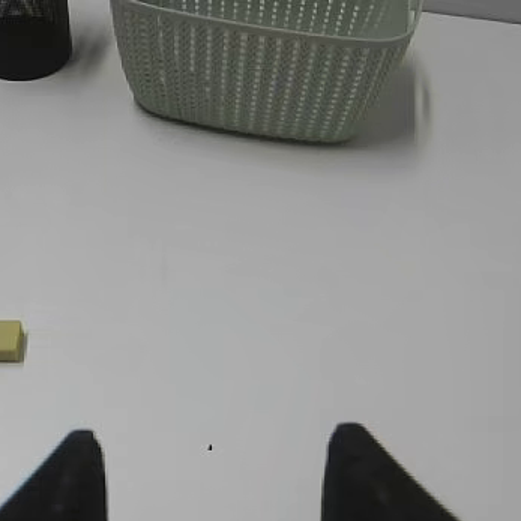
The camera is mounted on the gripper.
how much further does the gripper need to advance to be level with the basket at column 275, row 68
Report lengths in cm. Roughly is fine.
About 39 centimetres.
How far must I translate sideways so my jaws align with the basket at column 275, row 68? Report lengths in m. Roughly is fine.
For the basket at column 275, row 68: 0.04 metres right.
